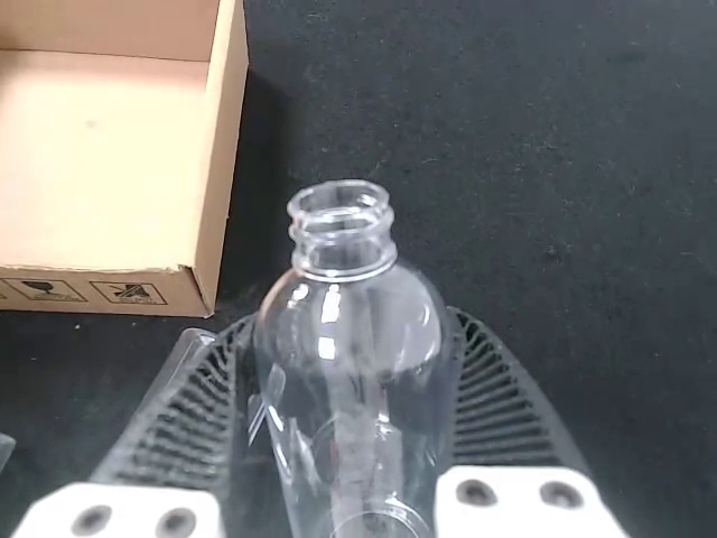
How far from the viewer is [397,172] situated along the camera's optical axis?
0.273 m

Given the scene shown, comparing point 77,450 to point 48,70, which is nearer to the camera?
point 77,450

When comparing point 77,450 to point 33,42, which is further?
point 33,42

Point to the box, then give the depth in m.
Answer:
(214, 147), 0.215 m

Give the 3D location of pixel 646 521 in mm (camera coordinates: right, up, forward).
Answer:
(119, -104, 204)

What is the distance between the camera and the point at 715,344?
239 millimetres

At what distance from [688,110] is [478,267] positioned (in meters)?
0.176

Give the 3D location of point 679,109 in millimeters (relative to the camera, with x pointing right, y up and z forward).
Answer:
(196, 92, 305)

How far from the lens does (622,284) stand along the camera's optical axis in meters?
0.250

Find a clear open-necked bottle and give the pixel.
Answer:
(342, 281)

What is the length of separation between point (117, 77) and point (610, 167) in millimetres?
284

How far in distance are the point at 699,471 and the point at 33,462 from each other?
0.273 m

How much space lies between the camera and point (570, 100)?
30.3 centimetres

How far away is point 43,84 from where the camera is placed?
0.289 m

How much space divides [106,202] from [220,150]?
0.075 metres

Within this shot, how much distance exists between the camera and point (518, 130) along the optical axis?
0.953 feet

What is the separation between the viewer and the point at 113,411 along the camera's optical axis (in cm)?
21.1

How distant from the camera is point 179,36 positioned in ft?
0.954

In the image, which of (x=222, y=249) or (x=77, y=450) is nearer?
(x=77, y=450)
